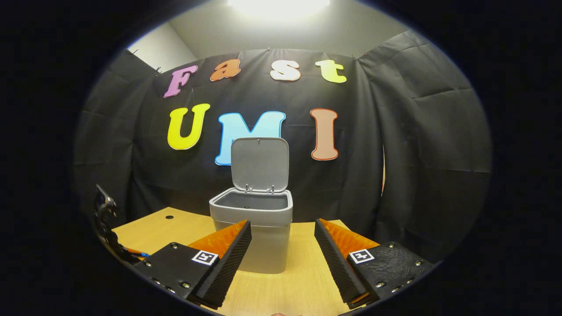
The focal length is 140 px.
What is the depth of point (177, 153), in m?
0.637
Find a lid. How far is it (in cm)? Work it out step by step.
Pixel: (258, 152)
Edges: (231, 164), (288, 164)
Size in pixels = 288 - 231 = 57 px
Actual size ≈ 18.9 cm
Depth = focal length · actual size / size in pixels = 140 · 18.9 / 57 = 46.4 cm
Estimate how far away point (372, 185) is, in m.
0.640
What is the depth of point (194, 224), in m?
0.576
